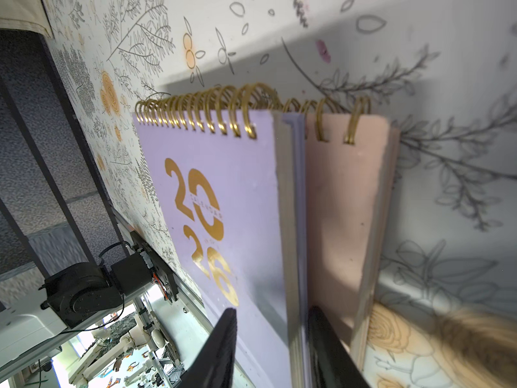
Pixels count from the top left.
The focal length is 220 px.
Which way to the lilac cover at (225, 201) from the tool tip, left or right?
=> The answer is left.
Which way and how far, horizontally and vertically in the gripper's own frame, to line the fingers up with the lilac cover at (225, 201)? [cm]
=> It's 2cm to the left and 4cm up in the gripper's frame.
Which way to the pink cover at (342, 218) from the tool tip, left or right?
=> The answer is right.
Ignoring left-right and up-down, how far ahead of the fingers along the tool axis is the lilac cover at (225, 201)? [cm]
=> 2cm along the approach axis.
